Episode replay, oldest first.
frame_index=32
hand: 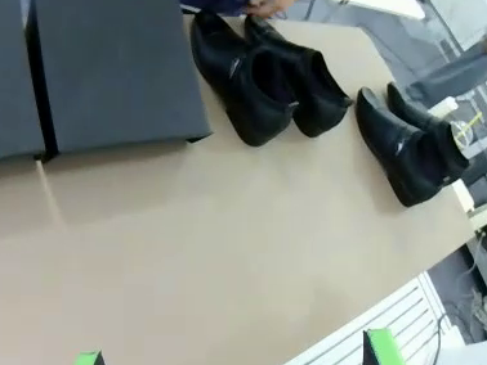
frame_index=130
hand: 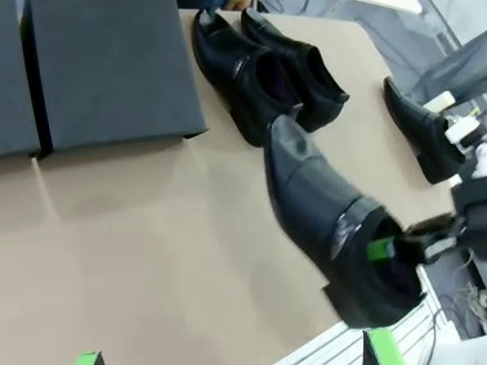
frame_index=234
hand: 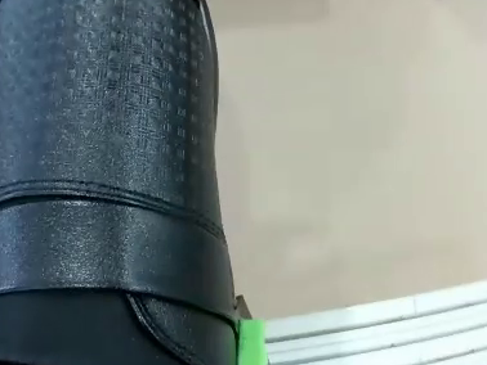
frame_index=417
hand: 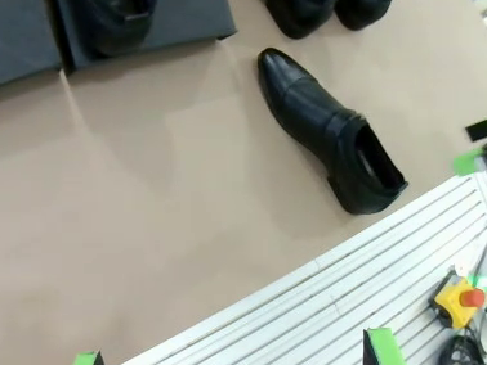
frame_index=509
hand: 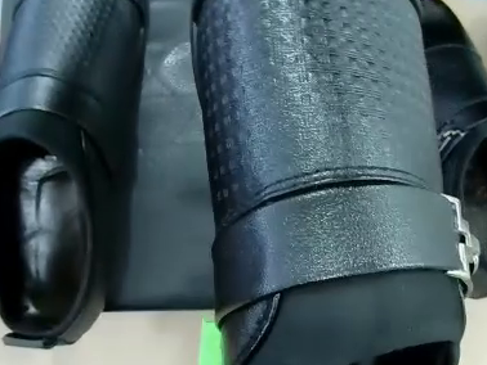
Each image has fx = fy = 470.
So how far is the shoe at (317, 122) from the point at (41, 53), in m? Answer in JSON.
{"value_m": 0.171}
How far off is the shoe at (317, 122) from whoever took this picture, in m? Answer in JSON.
{"value_m": 0.106}
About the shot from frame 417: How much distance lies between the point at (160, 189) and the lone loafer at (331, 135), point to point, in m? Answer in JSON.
{"value_m": 0.227}
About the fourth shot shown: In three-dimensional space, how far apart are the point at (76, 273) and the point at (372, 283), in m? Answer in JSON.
{"value_m": 0.536}
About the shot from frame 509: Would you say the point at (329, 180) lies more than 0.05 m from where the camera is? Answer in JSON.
{"value": true}
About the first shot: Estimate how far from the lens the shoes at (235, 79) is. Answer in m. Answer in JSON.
{"value_m": 0.716}
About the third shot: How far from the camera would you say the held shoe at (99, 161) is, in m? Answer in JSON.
{"value_m": 0.101}
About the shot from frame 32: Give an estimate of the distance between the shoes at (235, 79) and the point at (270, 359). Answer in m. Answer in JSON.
{"value_m": 0.418}
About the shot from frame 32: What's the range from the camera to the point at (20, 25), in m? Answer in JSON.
{"value_m": 0.487}
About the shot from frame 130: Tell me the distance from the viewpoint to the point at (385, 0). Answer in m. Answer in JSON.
{"value_m": 1.492}
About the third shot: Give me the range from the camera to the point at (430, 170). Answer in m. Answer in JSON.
{"value_m": 0.397}
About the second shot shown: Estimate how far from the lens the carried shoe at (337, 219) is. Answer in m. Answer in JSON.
{"value_m": 0.487}
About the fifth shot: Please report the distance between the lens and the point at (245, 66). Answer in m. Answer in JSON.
{"value_m": 0.116}
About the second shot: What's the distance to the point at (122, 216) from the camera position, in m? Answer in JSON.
{"value_m": 0.568}
